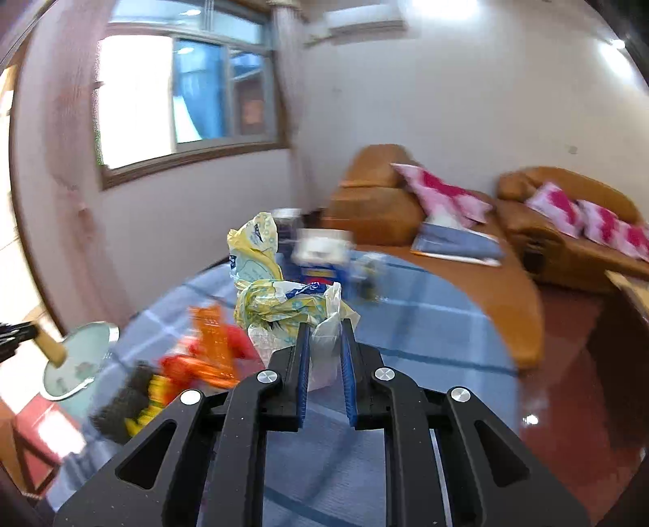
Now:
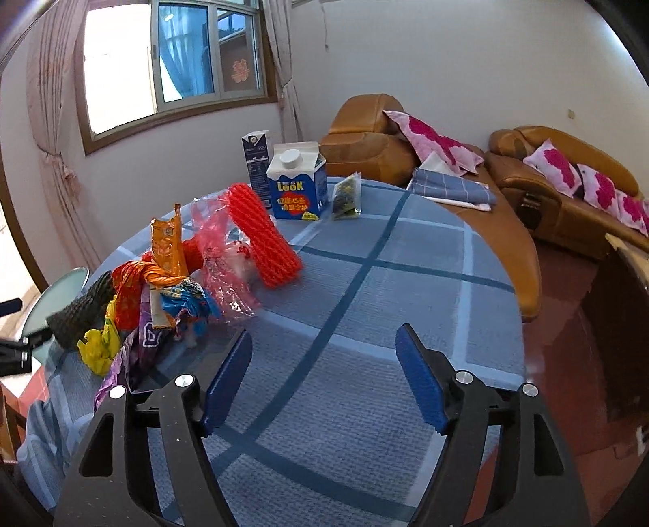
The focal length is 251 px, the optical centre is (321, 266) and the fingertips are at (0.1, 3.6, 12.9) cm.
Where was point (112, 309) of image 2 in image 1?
[157, 392]
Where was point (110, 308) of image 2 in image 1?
[154, 391]
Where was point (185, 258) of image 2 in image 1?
[230, 349]
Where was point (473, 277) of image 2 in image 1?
[483, 366]
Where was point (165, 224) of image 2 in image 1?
[207, 312]
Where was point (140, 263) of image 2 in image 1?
[192, 359]
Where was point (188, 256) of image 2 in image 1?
[233, 348]
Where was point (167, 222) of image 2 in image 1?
[209, 311]
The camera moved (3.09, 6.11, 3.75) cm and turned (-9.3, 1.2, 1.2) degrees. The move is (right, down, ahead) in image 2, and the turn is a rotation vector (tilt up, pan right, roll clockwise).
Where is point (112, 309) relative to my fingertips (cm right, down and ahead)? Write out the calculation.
Same point in image 1: (157, 392)
Lens distortion: too large to triangulate
Depth ≈ 18.5 cm
Right of the camera ≈ -21.0 cm
Down from the camera ≈ 4.4 cm
From the fingertips = (right, down, depth) - fingertips = (-21.0, 4.4, 18.5) - (0.1, 3.6, 12.9) = (-21.1, 0.8, 5.6) cm
Would the fingertips close on that exact spot? no
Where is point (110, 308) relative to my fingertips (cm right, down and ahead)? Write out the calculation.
Same point in image 1: (154, 391)
Lens distortion: too large to triangulate
Depth ≈ 18.4 cm
Right of the camera ≈ -21.4 cm
Down from the camera ≈ 4.3 cm
From the fingertips = (right, down, depth) - fingertips = (-21.4, 4.3, 18.4) - (0.1, 3.6, 12.9) = (-21.5, 0.7, 5.5) cm
Would the fingertips close on that exact spot? no
